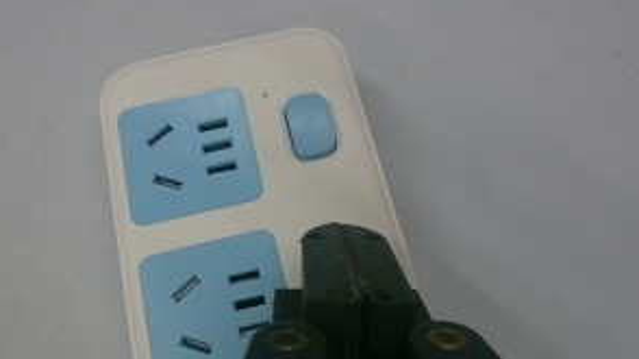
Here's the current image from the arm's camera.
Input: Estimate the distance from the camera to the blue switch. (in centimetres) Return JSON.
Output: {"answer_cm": 12.3}
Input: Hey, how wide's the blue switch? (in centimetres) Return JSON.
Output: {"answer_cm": 1.1}
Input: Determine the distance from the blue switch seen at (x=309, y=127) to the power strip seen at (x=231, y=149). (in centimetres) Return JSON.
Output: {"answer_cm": 2.1}
